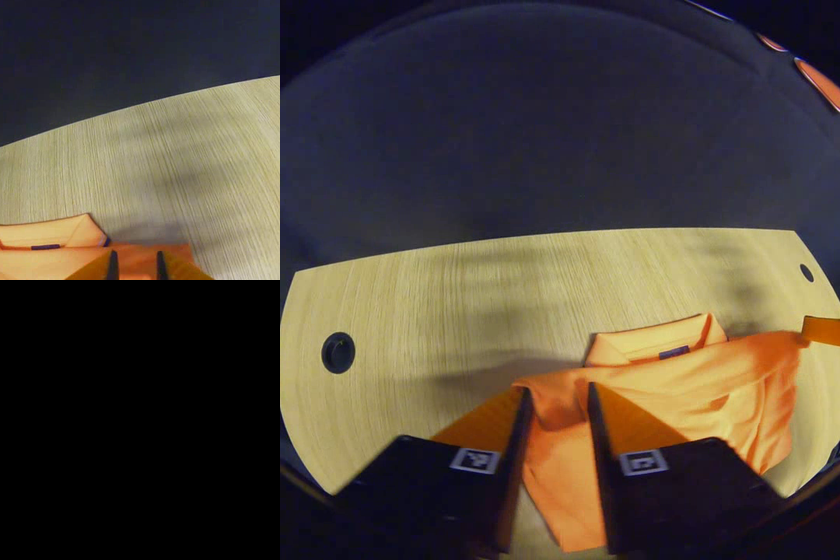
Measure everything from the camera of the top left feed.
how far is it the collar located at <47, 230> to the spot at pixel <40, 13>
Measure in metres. Roughly 0.245 metres.
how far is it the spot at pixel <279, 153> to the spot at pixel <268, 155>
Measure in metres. Roughly 0.016 metres.
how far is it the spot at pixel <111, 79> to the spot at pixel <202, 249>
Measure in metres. Roughly 0.231 metres.
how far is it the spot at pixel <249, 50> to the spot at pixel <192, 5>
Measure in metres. Roughly 0.114 metres.
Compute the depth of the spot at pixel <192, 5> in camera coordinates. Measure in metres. Roughly 0.188 metres.
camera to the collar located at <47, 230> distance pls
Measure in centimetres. Roughly 22.0 centimetres.
